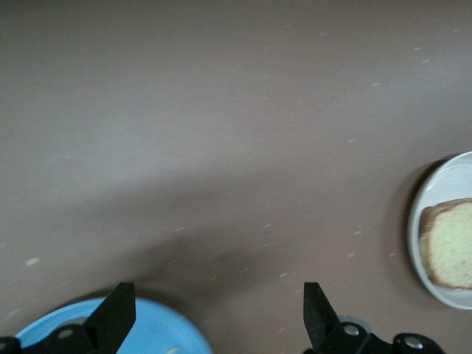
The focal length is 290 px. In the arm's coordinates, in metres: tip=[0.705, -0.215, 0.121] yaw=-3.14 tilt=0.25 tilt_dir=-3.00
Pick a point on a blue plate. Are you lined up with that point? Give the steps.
Blue plate: at (161, 331)
Going straight down, the gripper lands at: (197, 234)
Offset right in the picture ≈ -0.039 m
Offset up in the picture ≈ -0.090 m
Picture right, in the arm's axes = (cos(yaw), sin(yaw)) = (cos(-3.14), sin(-3.14)) = (-1.000, -0.002)
Picture up, in the arm's axes = (-sin(yaw), cos(yaw)) = (0.002, -1.000)
Move = offset right · picture right + offset up · picture up = -0.039 · (-1.000, -0.002) + (-0.090) · (0.002, -1.000) = (0.039, 0.090) m
Target = tip + move = (0.705, -0.215) + (0.039, 0.090) = (0.744, -0.125) m
Length of the move = √(0.039² + 0.090²) = 0.098 m
Lined up (within 0.02 m)? 0.098 ≥ 0.02, so no
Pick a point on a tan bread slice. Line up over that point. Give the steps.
Tan bread slice: at (446, 221)
Going straight down, the gripper lands at: (197, 234)
Offset right in the picture ≈ 0.304 m
Offset up in the picture ≈ -0.003 m
Picture right, in the arm's axes = (cos(yaw), sin(yaw)) = (cos(-3.14), sin(-3.14)) = (-1.000, -0.002)
Picture up, in the arm's axes = (-sin(yaw), cos(yaw)) = (0.002, -1.000)
Move = offset right · picture right + offset up · picture up = 0.304 · (-1.000, -0.002) + (-0.003) · (0.002, -1.000) = (-0.304, 0.002) m
Target = tip + move = (0.705, -0.215) + (-0.304, 0.002) = (0.401, -0.213) m
Length of the move = √((-0.304)² + 0.002²) = 0.304 m
Lined up before moving (within 0.02 m)? 0.304 ≥ 0.02, so no
